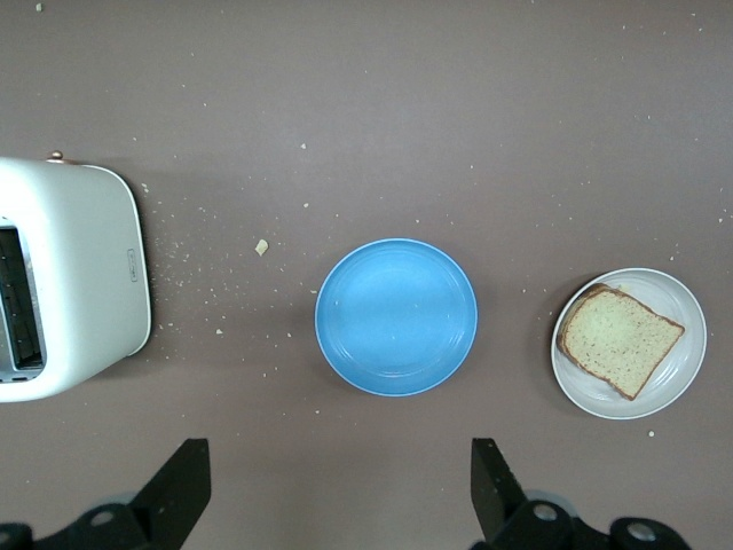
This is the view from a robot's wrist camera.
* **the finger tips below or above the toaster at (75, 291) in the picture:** below
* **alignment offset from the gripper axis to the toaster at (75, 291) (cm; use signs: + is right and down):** [-26.0, -3.0]
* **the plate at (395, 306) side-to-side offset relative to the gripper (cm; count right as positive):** 4.1
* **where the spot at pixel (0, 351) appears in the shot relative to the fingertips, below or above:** above
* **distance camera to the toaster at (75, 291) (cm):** 40.3
